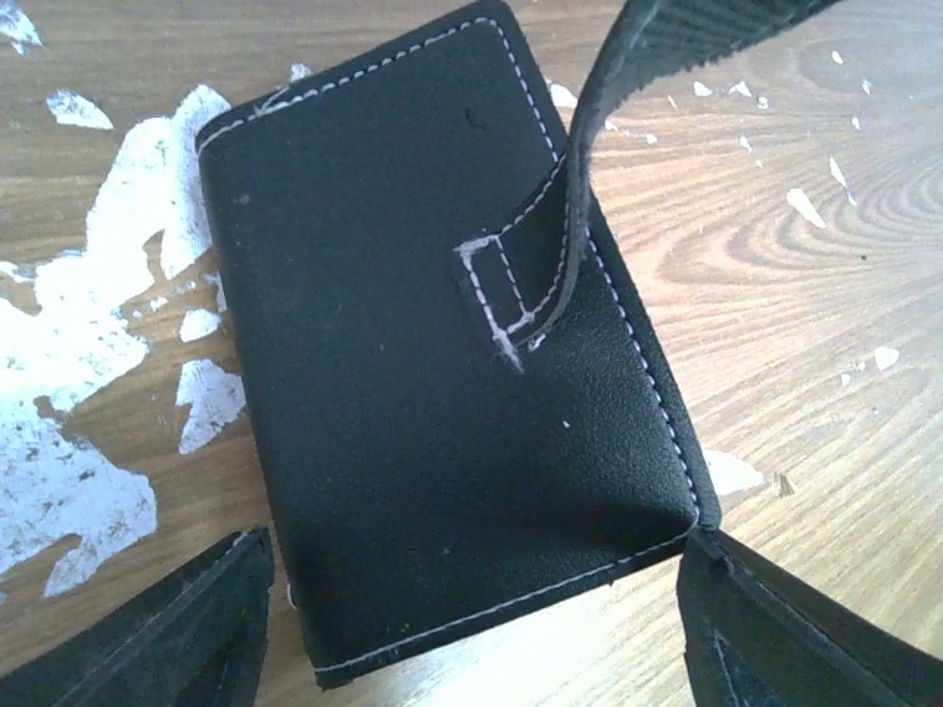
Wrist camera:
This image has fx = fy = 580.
* **the black cover at (466, 477) along-axis offset from the jaw tips:** 0.3 inches
* **the black cover at (466, 477) offset above or below gripper aim (wrist camera):** 0.5 inches up
